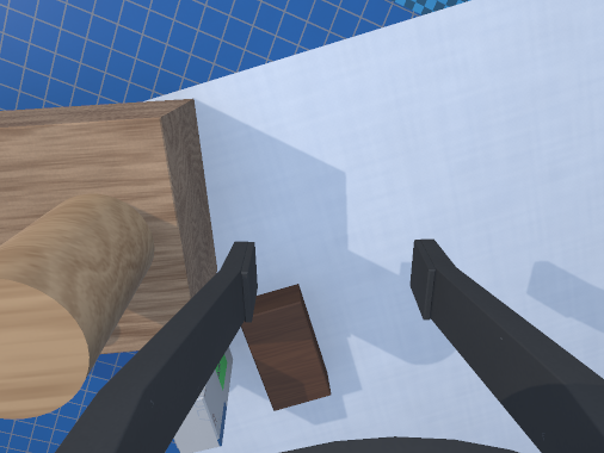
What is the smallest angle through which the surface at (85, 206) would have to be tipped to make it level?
90 deg
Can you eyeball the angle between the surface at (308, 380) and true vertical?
90 deg
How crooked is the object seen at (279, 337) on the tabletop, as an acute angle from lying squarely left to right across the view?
74 deg
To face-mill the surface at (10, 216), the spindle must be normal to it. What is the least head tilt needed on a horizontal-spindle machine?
90 deg
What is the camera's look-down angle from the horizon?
69 deg
